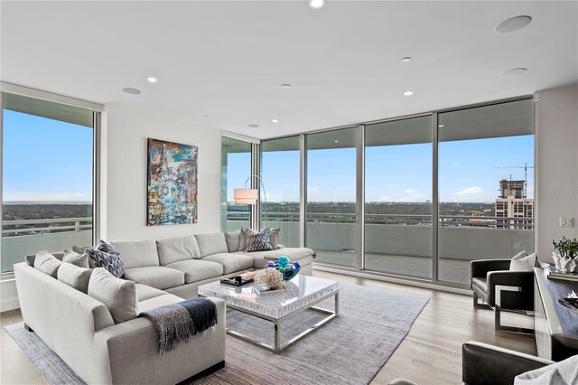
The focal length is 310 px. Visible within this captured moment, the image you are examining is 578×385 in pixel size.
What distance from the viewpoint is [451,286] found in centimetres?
470

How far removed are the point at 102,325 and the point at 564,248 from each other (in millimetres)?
3992

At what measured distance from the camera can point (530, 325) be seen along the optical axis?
3330 millimetres

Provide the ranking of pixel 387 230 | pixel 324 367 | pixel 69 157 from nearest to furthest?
pixel 324 367 → pixel 69 157 → pixel 387 230

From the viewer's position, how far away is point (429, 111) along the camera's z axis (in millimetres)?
4816

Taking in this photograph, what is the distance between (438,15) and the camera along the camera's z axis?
224cm

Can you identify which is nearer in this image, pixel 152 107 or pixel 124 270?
pixel 124 270

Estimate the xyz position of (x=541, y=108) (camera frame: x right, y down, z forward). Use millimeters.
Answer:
(3094, -1024, 3773)

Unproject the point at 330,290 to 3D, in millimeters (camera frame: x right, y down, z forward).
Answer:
(475, 1107, 3479)

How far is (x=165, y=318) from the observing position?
2.12 meters

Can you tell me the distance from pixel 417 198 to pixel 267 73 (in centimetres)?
334

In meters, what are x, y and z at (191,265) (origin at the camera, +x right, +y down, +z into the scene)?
(-1.32, 0.99, 4.20)

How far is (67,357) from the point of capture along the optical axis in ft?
7.59

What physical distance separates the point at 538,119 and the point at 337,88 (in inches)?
99.4

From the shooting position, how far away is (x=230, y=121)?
5418 millimetres

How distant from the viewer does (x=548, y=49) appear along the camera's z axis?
271 centimetres

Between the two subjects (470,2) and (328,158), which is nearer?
(470,2)

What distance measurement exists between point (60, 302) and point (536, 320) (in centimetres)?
388

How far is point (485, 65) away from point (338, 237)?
153 inches

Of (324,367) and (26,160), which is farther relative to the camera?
(26,160)

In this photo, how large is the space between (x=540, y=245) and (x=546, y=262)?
0.21 metres

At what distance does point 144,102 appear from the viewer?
4.32m

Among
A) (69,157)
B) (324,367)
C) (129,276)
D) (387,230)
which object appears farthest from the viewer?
(387,230)
